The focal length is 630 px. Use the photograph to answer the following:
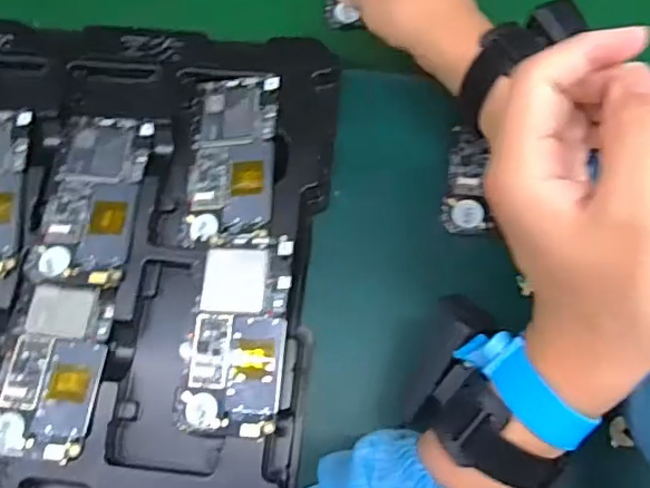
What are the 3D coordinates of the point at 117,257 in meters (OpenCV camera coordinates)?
(-0.137, 0.009, 0.420)

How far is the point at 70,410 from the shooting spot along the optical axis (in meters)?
0.39

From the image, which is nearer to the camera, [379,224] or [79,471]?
[79,471]

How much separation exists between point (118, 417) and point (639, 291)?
1.010 feet

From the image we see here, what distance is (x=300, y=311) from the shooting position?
16.62 inches

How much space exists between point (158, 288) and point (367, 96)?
0.20 m

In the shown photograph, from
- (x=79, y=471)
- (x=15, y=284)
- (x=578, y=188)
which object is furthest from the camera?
(x=15, y=284)

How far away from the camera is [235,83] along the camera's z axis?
457mm

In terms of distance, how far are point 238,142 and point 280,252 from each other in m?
0.09

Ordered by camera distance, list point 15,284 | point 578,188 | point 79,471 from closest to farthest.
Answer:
point 578,188 → point 79,471 → point 15,284

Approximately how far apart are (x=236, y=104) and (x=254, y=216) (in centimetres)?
8.6

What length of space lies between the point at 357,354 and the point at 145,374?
0.454 feet

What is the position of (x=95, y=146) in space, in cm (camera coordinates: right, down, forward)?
(-16.3, -6.9, 45.4)

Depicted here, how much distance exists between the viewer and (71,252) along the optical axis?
1.390 ft

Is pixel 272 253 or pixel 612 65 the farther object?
pixel 272 253

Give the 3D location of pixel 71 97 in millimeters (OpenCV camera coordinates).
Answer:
(-187, -108, 472)

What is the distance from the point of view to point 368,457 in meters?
0.32

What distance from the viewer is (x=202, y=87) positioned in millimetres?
467

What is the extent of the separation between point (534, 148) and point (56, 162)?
0.34 meters

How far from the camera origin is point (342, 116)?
46.0 centimetres

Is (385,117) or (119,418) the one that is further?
(385,117)

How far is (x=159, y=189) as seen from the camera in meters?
0.44

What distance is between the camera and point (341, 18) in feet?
1.64
